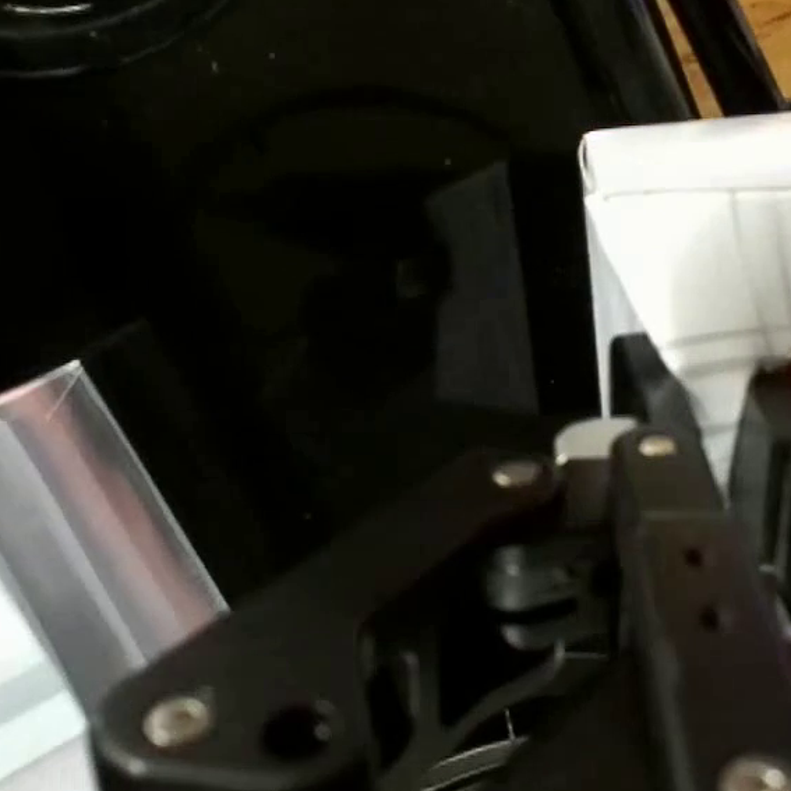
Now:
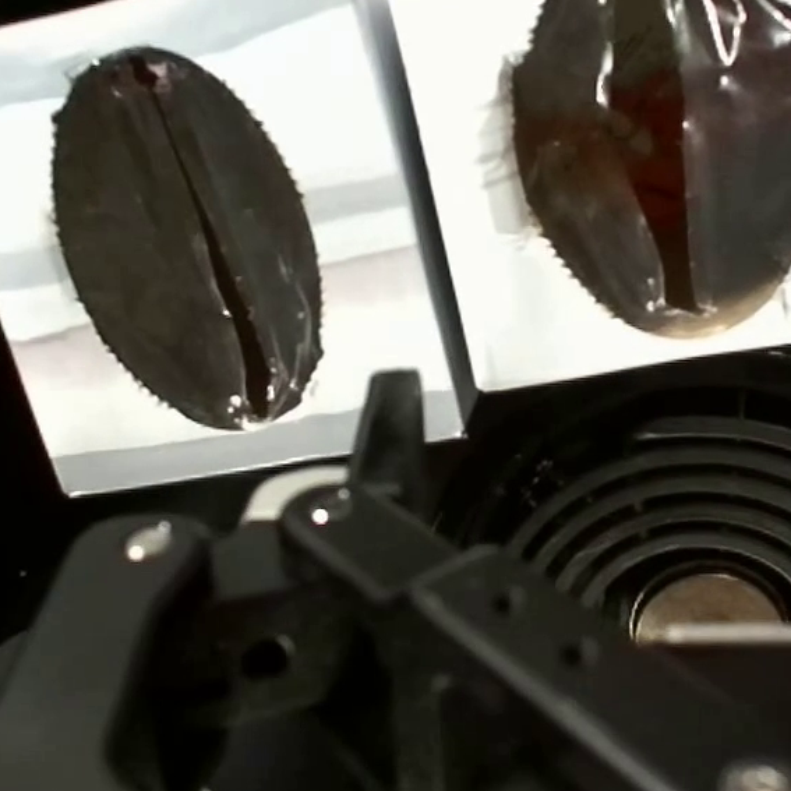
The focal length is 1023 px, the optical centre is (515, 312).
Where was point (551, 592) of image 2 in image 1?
on the gripper
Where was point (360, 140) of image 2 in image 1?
out of view
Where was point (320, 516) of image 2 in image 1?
on the gripper
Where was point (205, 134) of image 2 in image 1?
out of view
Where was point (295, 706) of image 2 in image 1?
on the gripper
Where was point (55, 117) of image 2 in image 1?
out of view
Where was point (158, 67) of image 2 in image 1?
out of view
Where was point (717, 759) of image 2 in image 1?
on the gripper
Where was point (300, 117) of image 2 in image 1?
out of view
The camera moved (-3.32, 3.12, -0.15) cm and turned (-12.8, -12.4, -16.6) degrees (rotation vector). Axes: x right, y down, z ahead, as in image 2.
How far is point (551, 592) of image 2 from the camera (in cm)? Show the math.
Match in image 1: it moves with the camera, so can't triangulate
Depth ≈ 9.4 cm
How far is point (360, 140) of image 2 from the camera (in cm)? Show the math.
Match in image 1: out of view, so can't triangulate
Depth ≈ 23.8 cm
